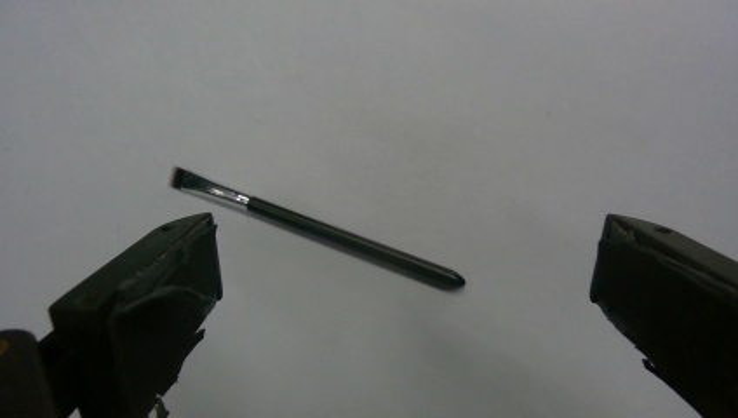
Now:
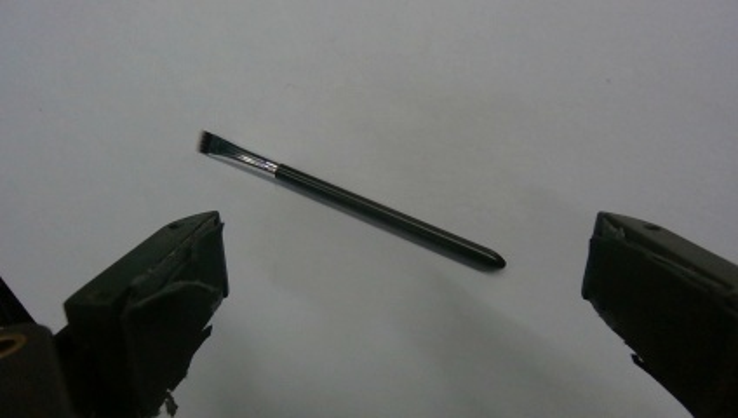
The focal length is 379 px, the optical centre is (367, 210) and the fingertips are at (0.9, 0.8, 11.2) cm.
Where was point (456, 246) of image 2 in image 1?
[420, 268]
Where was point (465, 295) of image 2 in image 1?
[430, 314]
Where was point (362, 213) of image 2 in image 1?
[332, 241]
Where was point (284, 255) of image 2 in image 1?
[257, 283]
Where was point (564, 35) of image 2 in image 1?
[509, 74]
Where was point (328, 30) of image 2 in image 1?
[294, 70]
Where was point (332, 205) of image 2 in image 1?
[304, 234]
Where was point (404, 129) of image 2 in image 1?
[368, 160]
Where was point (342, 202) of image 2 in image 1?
[312, 231]
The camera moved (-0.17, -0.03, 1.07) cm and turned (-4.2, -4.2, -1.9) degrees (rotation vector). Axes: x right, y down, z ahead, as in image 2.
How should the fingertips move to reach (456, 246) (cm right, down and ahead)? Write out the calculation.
In image 1: (420, 268)
Lens distortion: small
With the camera's turn undone = (420, 268) rotated by (4.2, 4.2, 1.9) degrees = (447, 243)
Disparity in x = 447 - 456 = -9 px, too small to triangulate
Estimated depth ≈ 15.2 cm
Right of the camera = (x - centre x) × depth / focal length = (456 - 367) × 15.2 / 379 = 3.6 cm
Down from the camera = (y - centre y) × depth / focal length = (246 - 210) × 15.2 / 379 = 1.4 cm
From the fingertips = (right, down, depth) - fingertips = (3.6, 1.4, 15.2) - (0.9, 0.8, 11.2) = (2.7, 0.6, 4.0) cm
Is that point where the fingertips would close? no
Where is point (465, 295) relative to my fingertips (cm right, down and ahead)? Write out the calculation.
In image 1: (430, 314)
Lens distortion: small, but the point shifts too little to triangulate reliably
Estimated depth ≈ 14.5 cm
Right of the camera = (x - centre x) × depth / focal length = (465 - 367) × 14.5 / 379 = 3.7 cm
Down from the camera = (y - centre y) × depth / focal length = (295 - 210) × 14.5 / 379 = 3.3 cm
From the fingertips = (right, down, depth) - fingertips = (3.7, 3.3, 14.5) - (0.9, 0.8, 11.2) = (2.8, 2.5, 3.3) cm
Is that point where the fingertips would close? no
